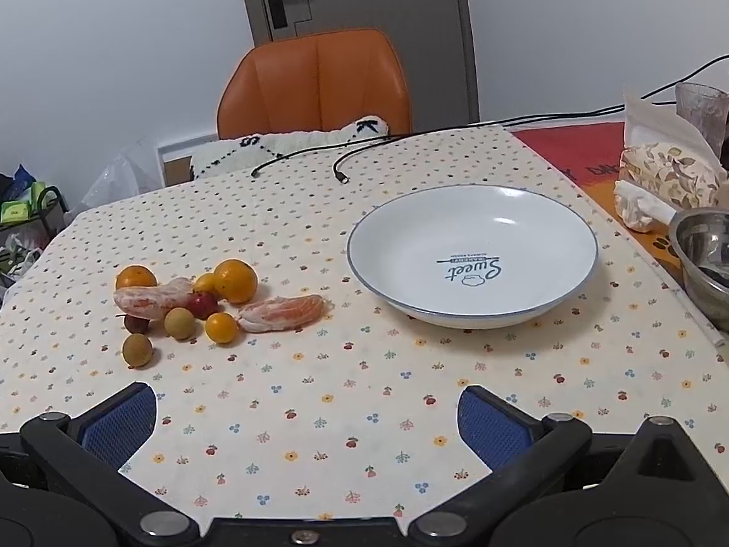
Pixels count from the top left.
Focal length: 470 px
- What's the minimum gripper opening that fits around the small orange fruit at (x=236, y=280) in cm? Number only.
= 4.0
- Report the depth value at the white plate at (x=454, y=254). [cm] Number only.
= 40.5
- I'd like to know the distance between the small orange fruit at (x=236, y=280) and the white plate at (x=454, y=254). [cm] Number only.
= 19.2
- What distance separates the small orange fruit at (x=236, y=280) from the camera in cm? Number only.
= 39.7
